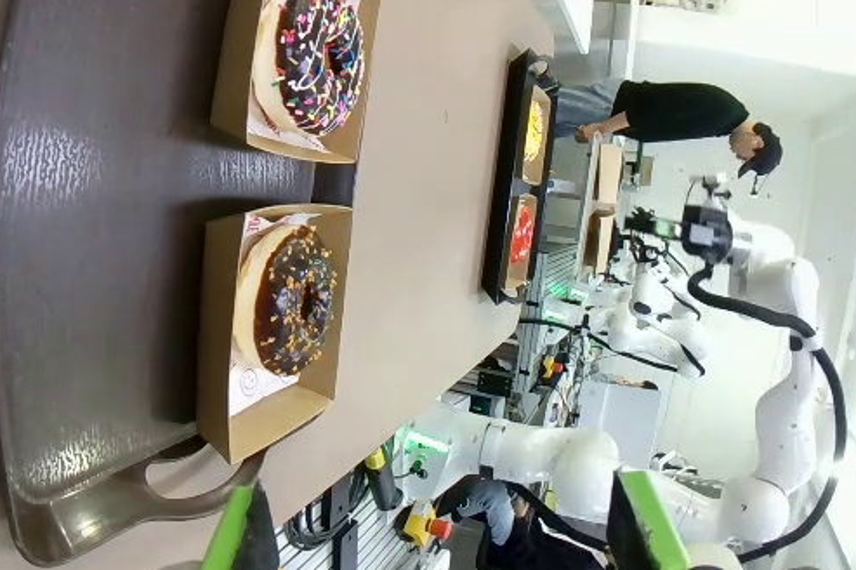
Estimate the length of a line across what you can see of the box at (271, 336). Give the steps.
Physical size: about 14.6 cm
Edges: (265, 447), (279, 208)
Size in pixels = sqrt((279 - 265)^2 + (447 - 208)^2) = 239 px
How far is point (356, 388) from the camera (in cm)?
56.9
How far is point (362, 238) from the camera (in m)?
0.531
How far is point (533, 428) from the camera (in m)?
1.144
